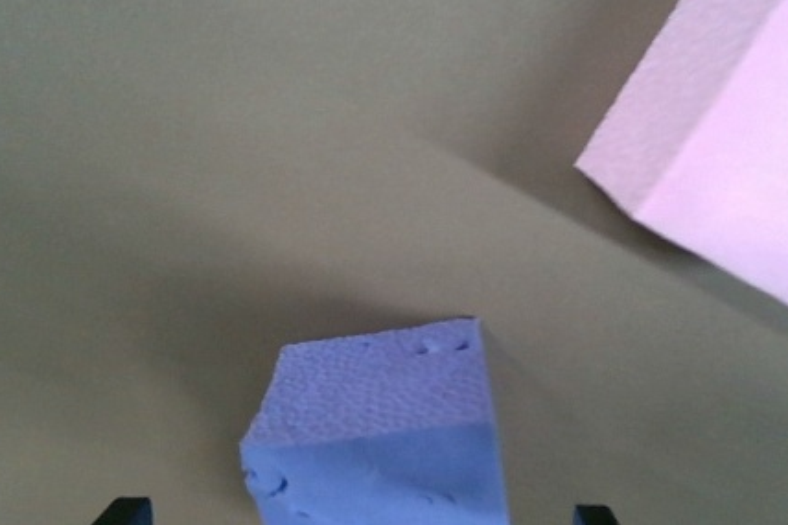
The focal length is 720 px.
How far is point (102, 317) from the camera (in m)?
0.218
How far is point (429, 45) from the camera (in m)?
0.191
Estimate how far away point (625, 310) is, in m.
0.214
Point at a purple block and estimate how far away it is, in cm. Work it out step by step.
Location: (369, 450)
Opposite edges: (259, 508), (501, 470)
Size in pixels = √((501 - 259)² + (508 - 470)²) = 245 px
Real size ≈ 5.5 cm
Depth = focal length × real size / size in pixels = 720 × 5.5 / 245 = 16.2 cm
